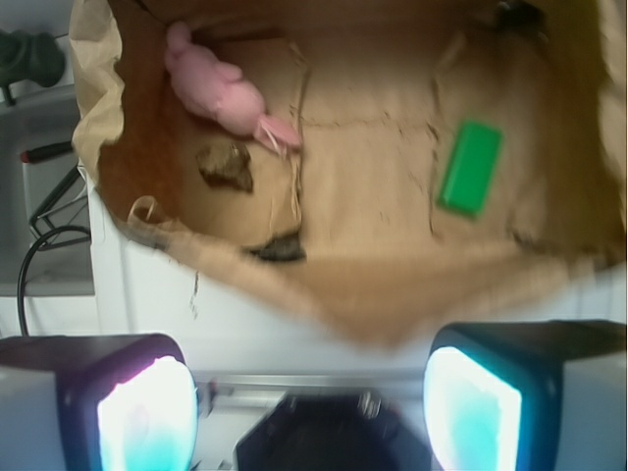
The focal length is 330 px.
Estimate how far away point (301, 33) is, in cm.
24.9
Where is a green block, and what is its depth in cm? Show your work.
Location: (469, 168)
Endpoints: (448, 161), (493, 176)
Size in pixels = sqrt((493 - 448)^2 + (176 - 161)^2) = 47 px
Physical size ≈ 3.6 cm
Distance = focal length * physical size / size in pixels = 330 * 3.6 / 47 = 25.3 cm
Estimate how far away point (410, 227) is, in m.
0.250
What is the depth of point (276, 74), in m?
0.252
